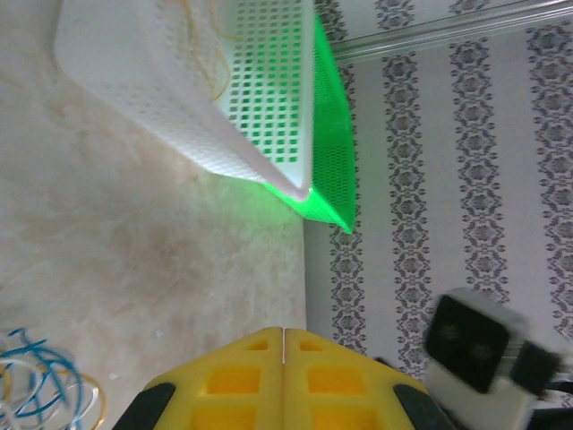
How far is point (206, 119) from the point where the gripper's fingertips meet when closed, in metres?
0.14

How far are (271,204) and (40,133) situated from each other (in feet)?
1.22

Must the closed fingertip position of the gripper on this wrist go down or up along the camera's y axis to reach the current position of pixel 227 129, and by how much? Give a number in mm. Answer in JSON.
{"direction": "up", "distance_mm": 87}

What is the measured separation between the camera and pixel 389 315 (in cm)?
72.0

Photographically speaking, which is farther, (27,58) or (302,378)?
(27,58)

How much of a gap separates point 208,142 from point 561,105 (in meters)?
0.71

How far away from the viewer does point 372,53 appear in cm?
76.3

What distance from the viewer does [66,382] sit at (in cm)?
21.5

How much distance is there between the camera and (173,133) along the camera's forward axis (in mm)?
269

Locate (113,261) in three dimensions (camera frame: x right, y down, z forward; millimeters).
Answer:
(-122, 31, 255)

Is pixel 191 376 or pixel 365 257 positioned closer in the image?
pixel 191 376

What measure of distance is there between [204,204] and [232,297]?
0.396 ft

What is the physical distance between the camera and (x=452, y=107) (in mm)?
710

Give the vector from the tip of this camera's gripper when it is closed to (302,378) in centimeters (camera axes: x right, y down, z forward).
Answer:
(0.3, -0.3, -2.6)

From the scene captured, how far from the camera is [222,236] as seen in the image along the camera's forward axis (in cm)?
40.8

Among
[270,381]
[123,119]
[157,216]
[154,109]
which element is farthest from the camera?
[157,216]

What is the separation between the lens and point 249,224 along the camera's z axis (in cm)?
47.6

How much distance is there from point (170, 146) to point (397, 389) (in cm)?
30.6

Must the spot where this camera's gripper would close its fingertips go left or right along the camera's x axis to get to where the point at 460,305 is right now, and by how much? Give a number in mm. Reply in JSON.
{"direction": "right", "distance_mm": 94}

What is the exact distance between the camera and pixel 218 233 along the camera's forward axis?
1.310 ft

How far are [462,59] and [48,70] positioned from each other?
74.9 centimetres

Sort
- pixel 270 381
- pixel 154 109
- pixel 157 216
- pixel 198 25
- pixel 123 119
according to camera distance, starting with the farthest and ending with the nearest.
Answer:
pixel 198 25
pixel 157 216
pixel 123 119
pixel 154 109
pixel 270 381

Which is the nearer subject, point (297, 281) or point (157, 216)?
point (157, 216)

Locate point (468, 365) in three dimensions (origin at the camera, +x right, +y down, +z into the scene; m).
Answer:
(0.098, 0.077, 0.182)

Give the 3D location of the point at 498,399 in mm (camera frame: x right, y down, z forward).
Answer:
(109, 91, 175)

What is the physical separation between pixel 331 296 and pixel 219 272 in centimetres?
42.1

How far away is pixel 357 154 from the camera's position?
771mm
